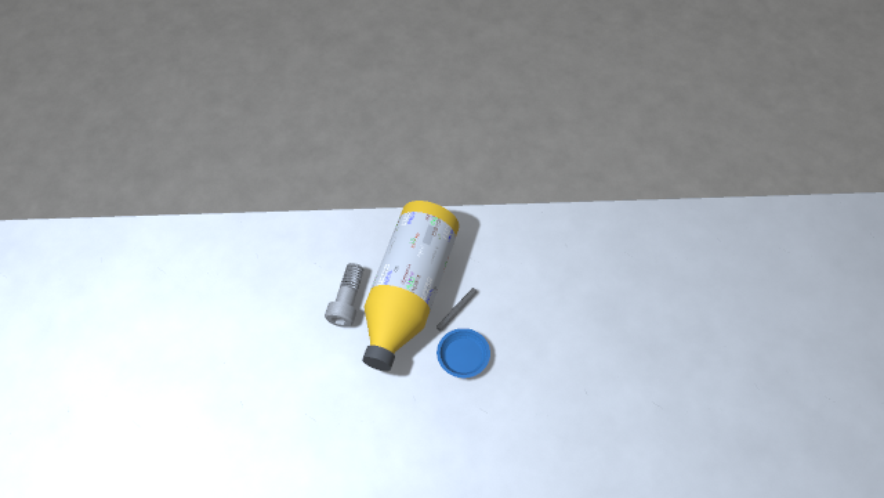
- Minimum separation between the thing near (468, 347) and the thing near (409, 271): 2.2 cm
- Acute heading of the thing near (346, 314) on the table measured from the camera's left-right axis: 77 degrees
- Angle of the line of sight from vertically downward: 31 degrees
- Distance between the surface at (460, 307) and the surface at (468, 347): 4.5 cm
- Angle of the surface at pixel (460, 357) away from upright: 90 degrees
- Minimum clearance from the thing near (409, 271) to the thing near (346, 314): 1.3 cm
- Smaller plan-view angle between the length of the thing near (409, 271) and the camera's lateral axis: 73 degrees
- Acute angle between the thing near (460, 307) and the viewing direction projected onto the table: 41 degrees
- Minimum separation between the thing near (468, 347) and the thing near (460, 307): 0.9 cm
